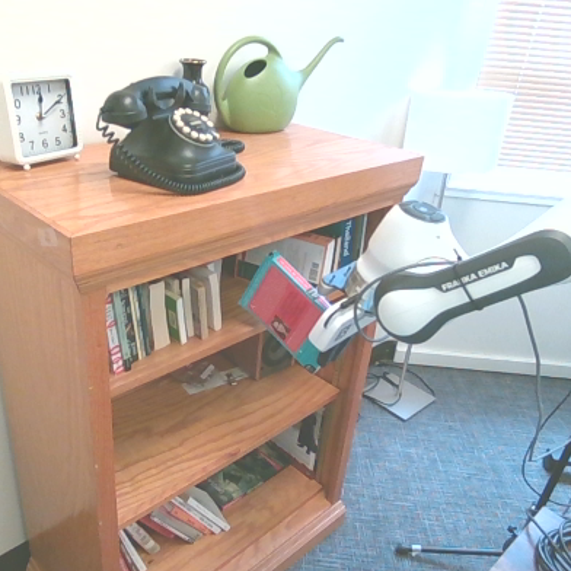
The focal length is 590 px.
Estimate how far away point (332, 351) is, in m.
1.01
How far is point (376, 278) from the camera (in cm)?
88.0
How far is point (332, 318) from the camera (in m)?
0.89
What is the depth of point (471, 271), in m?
0.70
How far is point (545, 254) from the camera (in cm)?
64.3
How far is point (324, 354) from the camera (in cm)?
103.7
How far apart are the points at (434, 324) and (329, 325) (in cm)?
18.8
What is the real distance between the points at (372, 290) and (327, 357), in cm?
18.8
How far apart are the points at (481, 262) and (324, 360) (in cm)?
40.3
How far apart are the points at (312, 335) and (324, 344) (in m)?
0.02
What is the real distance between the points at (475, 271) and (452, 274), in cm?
2.8
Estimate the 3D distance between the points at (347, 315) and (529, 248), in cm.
29.8
